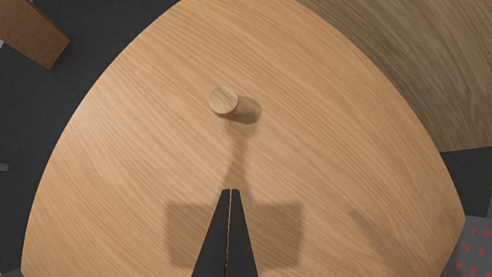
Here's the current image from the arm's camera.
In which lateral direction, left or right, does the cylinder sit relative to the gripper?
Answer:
left
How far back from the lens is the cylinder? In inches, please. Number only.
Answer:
7.9
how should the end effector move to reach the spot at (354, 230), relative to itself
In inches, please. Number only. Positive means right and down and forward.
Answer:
+6.4, +5.4, +1.5
